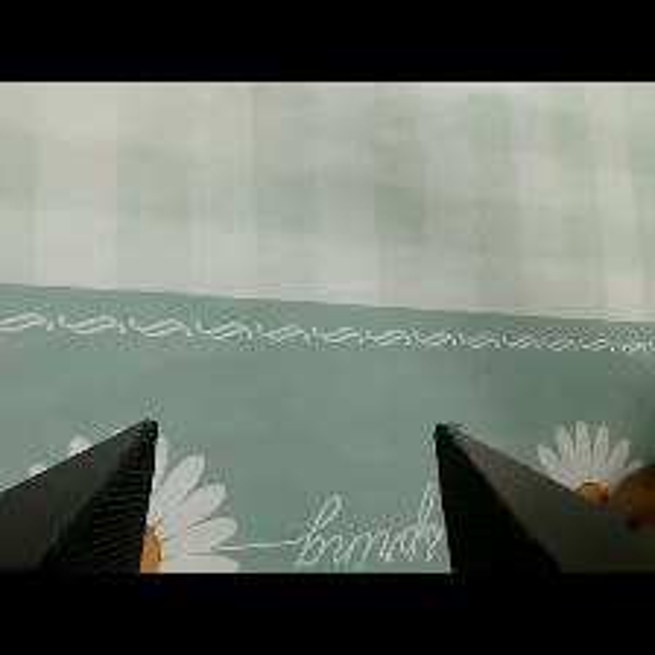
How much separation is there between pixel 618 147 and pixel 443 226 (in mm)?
186

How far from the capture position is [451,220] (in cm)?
45.3

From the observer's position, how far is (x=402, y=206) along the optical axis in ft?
1.437

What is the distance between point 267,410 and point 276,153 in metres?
0.148

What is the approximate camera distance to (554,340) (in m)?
0.475

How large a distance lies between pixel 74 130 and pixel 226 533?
0.219 meters

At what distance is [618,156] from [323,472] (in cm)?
34.2

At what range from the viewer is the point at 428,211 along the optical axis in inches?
17.56

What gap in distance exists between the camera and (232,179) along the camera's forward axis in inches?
15.38

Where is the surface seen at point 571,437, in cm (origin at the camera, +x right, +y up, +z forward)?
(17.7, -6.6, 46.8)

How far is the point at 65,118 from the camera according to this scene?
1.167 feet

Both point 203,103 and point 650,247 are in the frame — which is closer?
point 203,103

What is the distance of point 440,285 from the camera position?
0.442m

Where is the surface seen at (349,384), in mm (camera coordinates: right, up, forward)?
(25, -26, 403)

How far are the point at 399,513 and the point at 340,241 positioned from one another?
0.530ft

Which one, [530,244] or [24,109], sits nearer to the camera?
[24,109]

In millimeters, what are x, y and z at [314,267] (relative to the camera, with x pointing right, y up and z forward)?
(5, 41, 405)

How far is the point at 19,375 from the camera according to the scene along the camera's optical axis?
1.074 feet

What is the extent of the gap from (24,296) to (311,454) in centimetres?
16.8

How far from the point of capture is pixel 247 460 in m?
0.369

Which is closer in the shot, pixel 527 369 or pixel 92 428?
pixel 92 428
